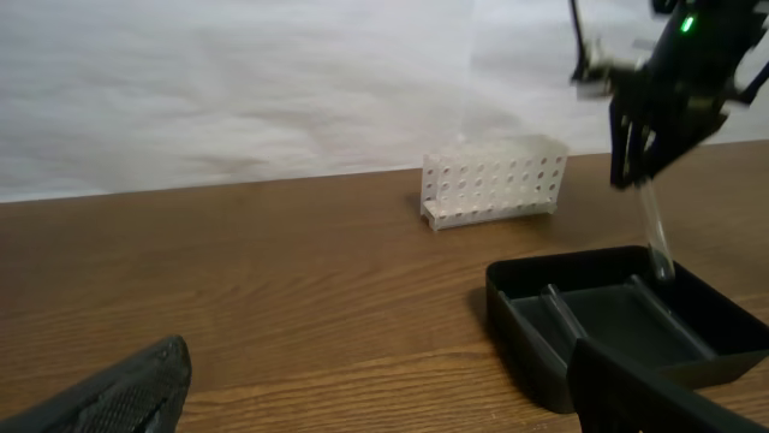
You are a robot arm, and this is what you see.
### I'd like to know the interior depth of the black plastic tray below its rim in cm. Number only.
3.8

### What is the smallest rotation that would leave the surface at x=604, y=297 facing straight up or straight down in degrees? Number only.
2

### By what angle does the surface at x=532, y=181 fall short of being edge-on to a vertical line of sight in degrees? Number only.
0

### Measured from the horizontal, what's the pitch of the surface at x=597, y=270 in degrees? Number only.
81

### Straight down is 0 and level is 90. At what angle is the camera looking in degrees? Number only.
61

